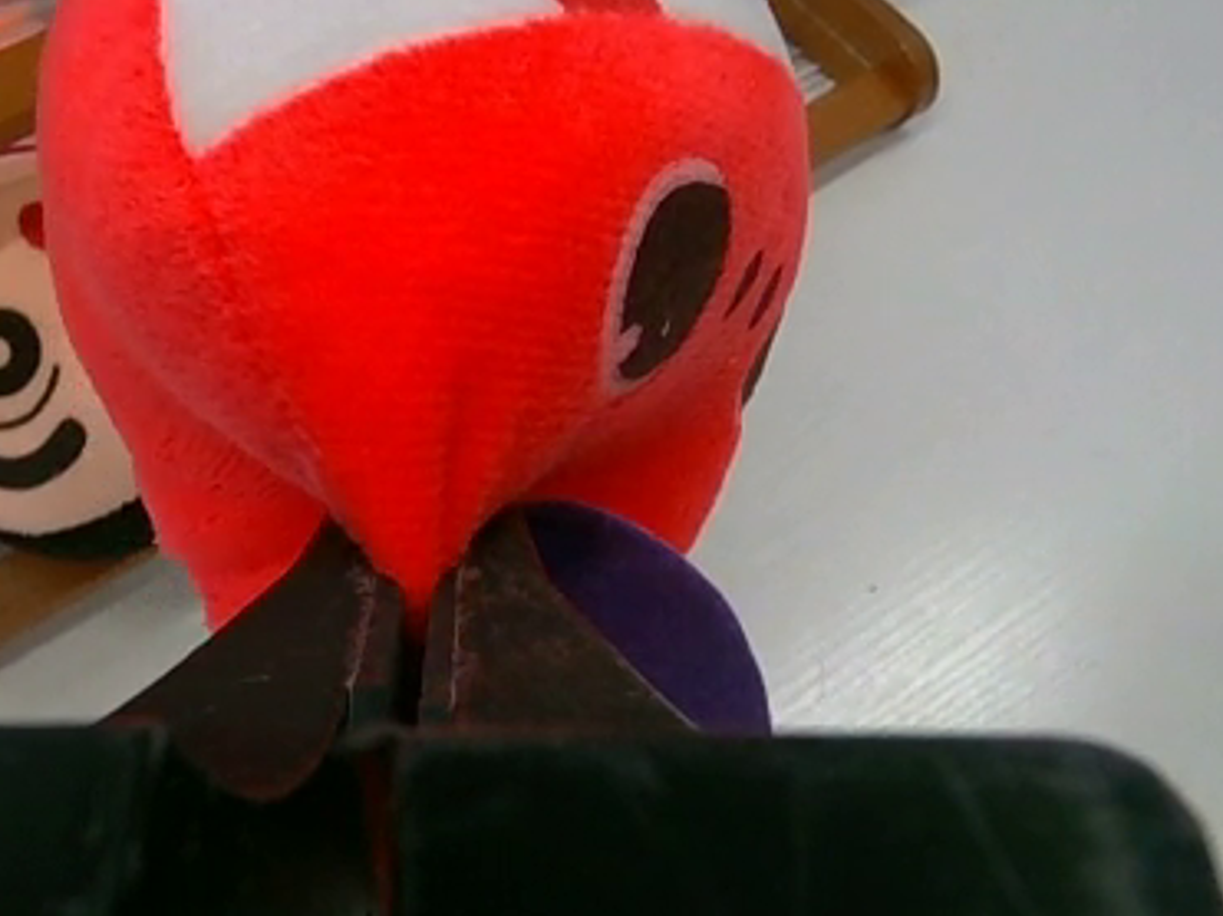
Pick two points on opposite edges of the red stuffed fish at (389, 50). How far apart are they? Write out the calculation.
Real span ≈ 7.3 cm
Opposite edges: (39, 98), (761, 1)
Span in pixels = √((761 − 39)² + (98 − 1)²) = 728 px
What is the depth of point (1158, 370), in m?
0.43
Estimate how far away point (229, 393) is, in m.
0.11
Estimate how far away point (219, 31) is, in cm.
10.8
